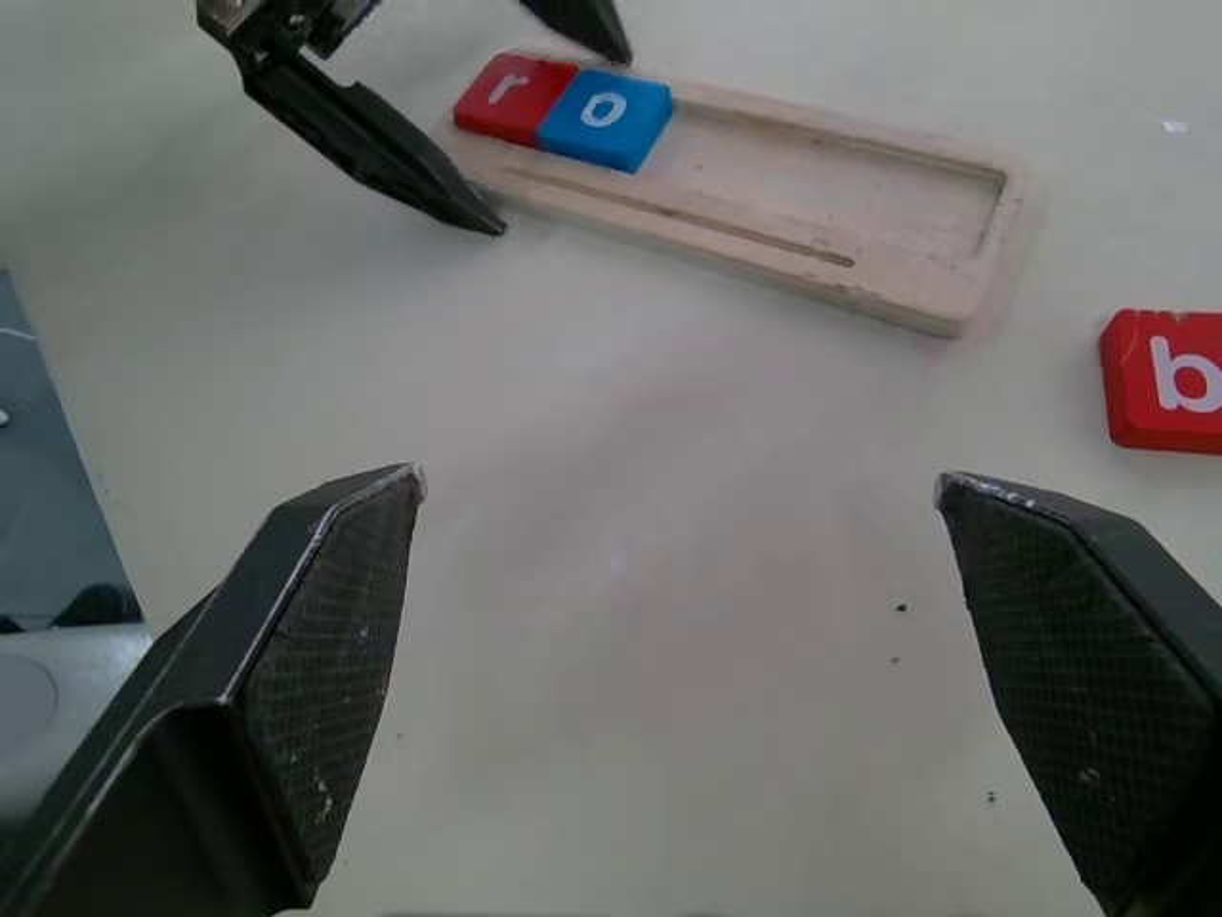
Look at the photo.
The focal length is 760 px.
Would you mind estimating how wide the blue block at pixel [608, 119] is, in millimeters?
34 millimeters
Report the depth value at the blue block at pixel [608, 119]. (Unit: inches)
8.6 inches
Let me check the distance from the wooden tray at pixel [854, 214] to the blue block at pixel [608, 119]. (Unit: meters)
0.077 meters
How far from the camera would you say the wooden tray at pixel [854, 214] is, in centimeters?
19.7 centimeters
